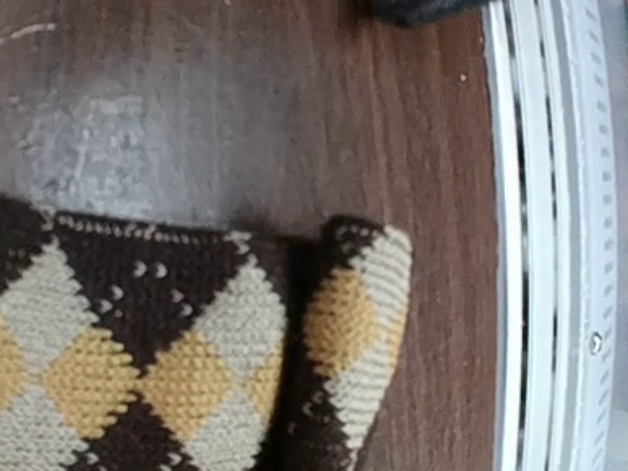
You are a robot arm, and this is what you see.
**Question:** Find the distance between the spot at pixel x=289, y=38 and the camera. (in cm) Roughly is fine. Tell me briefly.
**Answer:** The spot at pixel x=289, y=38 lies at roughly 10 centimeters from the camera.

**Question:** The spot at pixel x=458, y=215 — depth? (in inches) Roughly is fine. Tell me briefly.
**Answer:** From where the picture was taken, the spot at pixel x=458, y=215 is about 6 inches away.

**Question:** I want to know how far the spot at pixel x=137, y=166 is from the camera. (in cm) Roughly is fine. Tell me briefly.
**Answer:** The distance between the lens and the spot at pixel x=137, y=166 is 8 centimeters.

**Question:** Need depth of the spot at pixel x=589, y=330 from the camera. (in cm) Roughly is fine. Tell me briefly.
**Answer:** Measured from the camera, the spot at pixel x=589, y=330 is 22 centimeters away.

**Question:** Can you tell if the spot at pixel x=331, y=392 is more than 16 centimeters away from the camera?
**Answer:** No.

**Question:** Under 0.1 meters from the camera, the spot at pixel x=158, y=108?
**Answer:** Yes.

